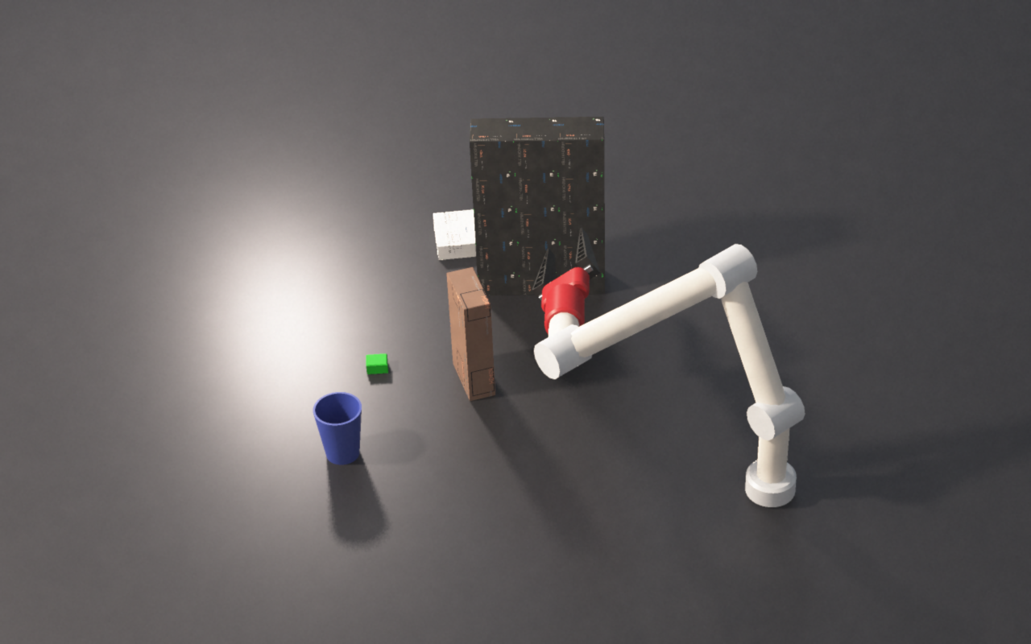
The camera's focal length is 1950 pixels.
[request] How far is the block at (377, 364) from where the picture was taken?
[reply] Approx. 9.4ft
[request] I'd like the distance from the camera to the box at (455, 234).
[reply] Approx. 10.2ft
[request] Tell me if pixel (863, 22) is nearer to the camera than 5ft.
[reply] No
